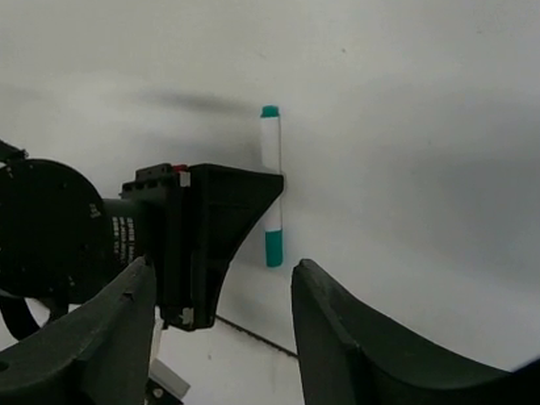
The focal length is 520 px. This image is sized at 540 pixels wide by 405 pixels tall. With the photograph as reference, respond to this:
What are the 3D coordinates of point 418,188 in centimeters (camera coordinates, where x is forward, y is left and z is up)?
(31.5, -8.8, 0.8)

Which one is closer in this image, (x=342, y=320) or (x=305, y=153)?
(x=342, y=320)

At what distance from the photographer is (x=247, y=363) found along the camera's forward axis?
1.497 feet

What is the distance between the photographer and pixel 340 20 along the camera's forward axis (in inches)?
12.43

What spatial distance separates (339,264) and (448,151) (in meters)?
0.113

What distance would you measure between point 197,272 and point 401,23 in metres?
0.184

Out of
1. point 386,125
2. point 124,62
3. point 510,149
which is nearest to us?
point 510,149

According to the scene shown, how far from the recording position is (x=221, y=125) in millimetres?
403

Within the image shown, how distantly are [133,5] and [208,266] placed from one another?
0.814 feet

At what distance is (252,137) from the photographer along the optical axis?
386 millimetres

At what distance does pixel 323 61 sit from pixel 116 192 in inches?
11.15

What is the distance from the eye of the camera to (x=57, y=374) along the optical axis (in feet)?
0.224

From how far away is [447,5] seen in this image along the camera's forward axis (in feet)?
0.905

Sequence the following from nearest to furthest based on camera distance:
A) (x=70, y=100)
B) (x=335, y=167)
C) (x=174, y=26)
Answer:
(x=335, y=167)
(x=174, y=26)
(x=70, y=100)

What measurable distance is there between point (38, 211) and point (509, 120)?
0.233 meters

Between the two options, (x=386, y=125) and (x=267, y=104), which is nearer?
(x=386, y=125)

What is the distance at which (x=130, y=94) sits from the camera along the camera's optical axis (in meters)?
0.463

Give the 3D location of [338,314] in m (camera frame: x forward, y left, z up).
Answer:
(0.101, -0.013, -0.022)

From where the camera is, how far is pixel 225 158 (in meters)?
0.409

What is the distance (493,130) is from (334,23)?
0.372 ft

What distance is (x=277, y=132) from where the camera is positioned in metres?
0.370

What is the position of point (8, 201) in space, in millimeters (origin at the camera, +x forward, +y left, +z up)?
(200, 105, 0)

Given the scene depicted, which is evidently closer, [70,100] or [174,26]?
[174,26]
